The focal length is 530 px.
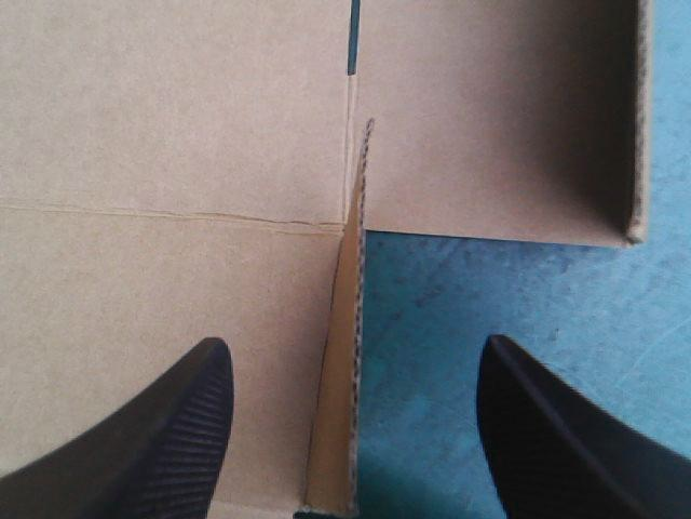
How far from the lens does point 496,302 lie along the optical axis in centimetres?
20.3

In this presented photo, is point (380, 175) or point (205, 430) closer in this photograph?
point (205, 430)

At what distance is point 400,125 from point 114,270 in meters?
0.131

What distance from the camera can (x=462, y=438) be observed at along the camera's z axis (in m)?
0.202

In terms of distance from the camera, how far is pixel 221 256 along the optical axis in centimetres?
21.7

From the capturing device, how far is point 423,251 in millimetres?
209

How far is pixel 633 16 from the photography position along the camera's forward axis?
200 millimetres

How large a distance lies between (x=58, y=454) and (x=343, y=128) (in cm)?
16.2

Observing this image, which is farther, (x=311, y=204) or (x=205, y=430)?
(x=311, y=204)

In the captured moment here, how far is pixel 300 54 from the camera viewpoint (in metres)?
0.218

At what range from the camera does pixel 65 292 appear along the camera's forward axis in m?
0.224

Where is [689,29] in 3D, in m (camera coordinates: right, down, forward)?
(0.127, -0.076, 0.198)

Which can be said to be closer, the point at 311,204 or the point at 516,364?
the point at 516,364

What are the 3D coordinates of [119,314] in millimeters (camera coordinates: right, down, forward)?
(-92, 33, 221)

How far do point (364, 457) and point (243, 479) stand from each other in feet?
0.160

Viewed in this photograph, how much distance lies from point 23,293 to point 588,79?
0.242 metres

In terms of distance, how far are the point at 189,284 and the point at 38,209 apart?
0.244 feet

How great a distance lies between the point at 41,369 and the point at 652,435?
23.8 cm

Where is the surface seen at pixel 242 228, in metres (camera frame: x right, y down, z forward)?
(-0.041, -0.002, 0.216)

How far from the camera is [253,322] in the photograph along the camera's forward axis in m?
0.214

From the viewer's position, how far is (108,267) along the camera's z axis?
0.222 m
